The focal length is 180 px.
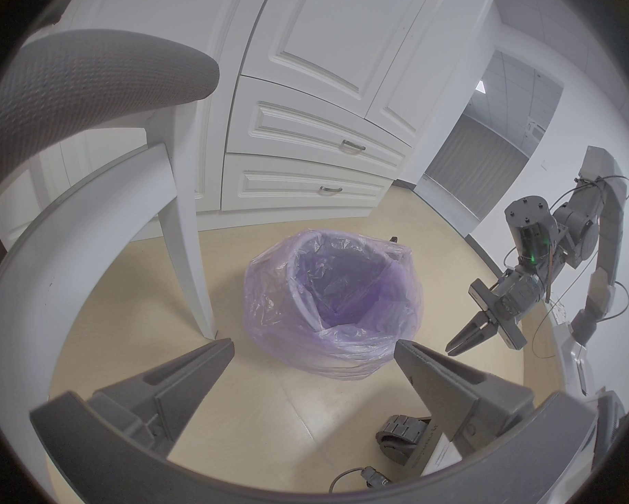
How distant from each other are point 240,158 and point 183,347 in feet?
1.530

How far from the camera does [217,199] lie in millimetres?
461

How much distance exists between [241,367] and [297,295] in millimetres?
251

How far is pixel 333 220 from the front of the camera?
84.7cm

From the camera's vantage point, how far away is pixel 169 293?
352 mm

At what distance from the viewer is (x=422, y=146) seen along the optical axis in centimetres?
163.2

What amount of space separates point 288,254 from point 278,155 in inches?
13.70

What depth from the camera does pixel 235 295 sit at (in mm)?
425

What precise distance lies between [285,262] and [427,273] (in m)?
0.887

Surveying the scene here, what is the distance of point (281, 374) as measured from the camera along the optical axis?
1.102 feet

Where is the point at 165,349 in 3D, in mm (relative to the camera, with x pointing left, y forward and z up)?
(310, 270, -202)

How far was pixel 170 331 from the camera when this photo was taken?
0.299 meters

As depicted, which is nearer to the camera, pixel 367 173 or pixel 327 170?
pixel 327 170

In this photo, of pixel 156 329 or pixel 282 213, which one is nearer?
pixel 156 329

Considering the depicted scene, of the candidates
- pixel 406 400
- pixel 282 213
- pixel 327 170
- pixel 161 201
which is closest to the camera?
pixel 161 201

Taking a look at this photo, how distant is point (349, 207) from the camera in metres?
0.845

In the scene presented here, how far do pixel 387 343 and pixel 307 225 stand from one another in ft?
1.955

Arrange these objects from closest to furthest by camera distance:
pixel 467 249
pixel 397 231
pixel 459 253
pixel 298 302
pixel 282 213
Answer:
pixel 298 302, pixel 282 213, pixel 397 231, pixel 459 253, pixel 467 249

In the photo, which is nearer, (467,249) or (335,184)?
(335,184)

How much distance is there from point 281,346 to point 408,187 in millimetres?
2534

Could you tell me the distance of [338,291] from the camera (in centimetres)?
38.2

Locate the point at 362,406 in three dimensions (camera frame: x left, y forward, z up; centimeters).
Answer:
(-11.6, 33.0, -36.7)

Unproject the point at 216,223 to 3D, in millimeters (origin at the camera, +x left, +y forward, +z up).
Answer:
(317, 528, 93)
